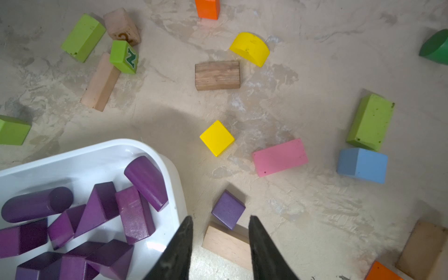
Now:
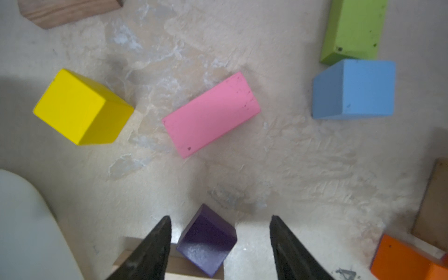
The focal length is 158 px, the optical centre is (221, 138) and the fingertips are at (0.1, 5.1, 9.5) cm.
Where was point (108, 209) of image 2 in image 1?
[206, 194]
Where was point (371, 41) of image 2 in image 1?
[377, 139]
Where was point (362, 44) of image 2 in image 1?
[372, 140]
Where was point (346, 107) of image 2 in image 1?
[357, 173]
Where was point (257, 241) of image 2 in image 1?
[290, 240]
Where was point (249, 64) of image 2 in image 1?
[303, 133]
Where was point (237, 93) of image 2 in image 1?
[296, 149]
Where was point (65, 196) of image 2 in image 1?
[186, 179]
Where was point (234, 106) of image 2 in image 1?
[294, 155]
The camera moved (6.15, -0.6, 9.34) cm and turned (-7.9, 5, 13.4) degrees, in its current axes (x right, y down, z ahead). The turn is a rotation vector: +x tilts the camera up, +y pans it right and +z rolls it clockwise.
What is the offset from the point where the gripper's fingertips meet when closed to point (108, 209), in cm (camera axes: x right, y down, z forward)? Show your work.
Same point in image 1: (206, 194)
Lens distortion: small
Without the rotation = (206, 194) rotated by (7.9, -5, -13.4) degrees = (203, 174)
Disparity in x = 203 - 108 = 95 px
Pixels from centre = 203 - 221 = -18 px
Depth = (focal length * move right - pixels from centre * move ahead) / disparity = (158 * 6.15 - (-18) * 9.34) / 95 = (971.7 - (-168.12)) / 95 = 1139.82 / 95 = 12.0 cm
Right of the camera ~ -8.7 cm
Down from the camera ~ 5.0 cm
From the fingertips = (right, down, depth) - fingertips = (-8.7, 5.0, 12.0) - (0.1, 5.1, 9.5) = (-8.8, -0.1, 2.5) cm
Between the fingers? no
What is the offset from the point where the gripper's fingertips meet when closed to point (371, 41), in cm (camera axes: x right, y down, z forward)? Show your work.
Same point in image 1: (377, 139)
Lens distortion: small, but non-square pixels can throw off triangulation
Depth by eye ~ 10.6 cm
Right of the camera ~ 10.1 cm
Down from the camera ~ -6.1 cm
From the fingertips = (right, down, depth) - fingertips = (10.1, -6.1, 10.6) - (0.1, 5.1, 9.5) = (10.0, -11.2, 1.1) cm
Between the fingers? no
